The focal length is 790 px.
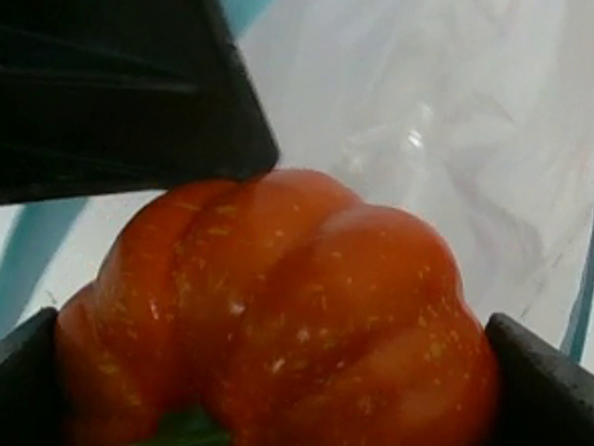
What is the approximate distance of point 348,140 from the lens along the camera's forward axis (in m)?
0.416

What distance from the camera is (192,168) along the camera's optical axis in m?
0.168

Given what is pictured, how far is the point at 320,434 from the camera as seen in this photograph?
110mm

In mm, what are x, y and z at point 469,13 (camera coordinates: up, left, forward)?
(112, -90, 427)

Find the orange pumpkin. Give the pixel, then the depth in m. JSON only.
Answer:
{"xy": [291, 325], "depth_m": 0.114}

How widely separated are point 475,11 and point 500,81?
0.040m

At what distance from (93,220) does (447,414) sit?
12.66 inches

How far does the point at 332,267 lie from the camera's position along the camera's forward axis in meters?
0.118

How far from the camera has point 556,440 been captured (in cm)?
10.6

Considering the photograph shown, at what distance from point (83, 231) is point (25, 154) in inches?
10.59

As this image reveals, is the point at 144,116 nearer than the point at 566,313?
Yes

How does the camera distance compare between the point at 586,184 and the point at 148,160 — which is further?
the point at 586,184

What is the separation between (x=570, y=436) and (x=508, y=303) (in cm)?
30.6

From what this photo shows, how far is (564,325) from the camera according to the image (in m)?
0.396

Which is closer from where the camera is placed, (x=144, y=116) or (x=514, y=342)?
(x=514, y=342)

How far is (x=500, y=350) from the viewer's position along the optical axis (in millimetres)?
130

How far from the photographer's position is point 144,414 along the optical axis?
0.126m

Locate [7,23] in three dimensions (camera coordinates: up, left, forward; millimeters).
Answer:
(33, 47, 132)
